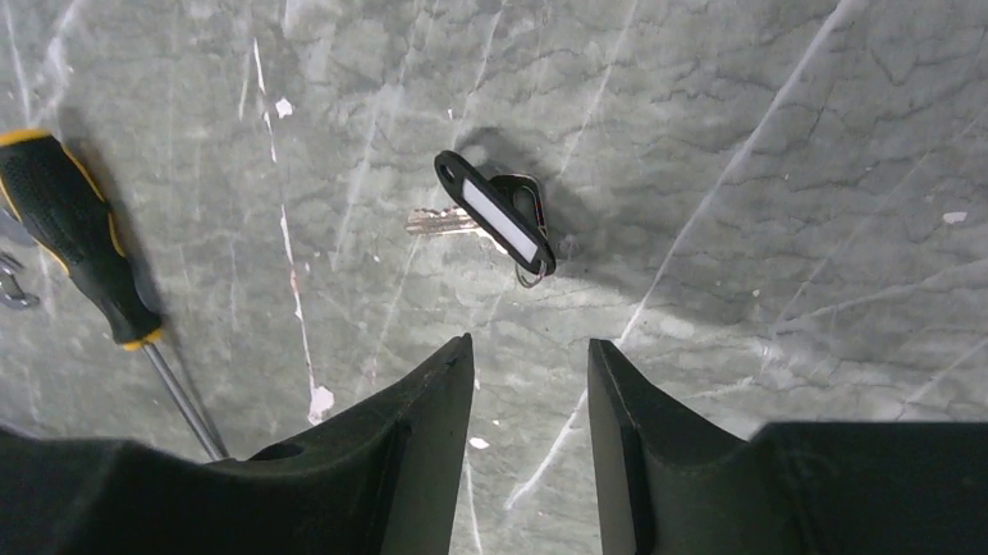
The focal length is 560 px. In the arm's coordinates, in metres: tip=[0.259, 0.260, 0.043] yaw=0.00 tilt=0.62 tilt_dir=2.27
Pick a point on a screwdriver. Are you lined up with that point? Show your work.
Screwdriver: at (58, 205)
Spot straight below the gripper: (577, 302)
Gap right in the image ≈ -0.223 m
Gap up in the image ≈ 0.014 m
Image right, in the arm's axes = (cos(yaw), sin(yaw)) = (cos(0.00), sin(0.00)) = (1.000, 0.000)
Image up, in the arm's axes = (-sin(yaw), cos(yaw)) = (0.000, 1.000)
Move = gap right × image right + gap up × image up = -0.223 × (1.000, 0.000) + 0.014 × (0.000, 1.000) = (-0.223, 0.014) m
Goal = tip + move = (0.259, 0.260) + (-0.223, 0.014) = (0.036, 0.274) m
Distance to move = √((-0.223)² + 0.014²) = 0.223 m
Lined up (within 0.02 m)? 0.223 ≥ 0.02, so no
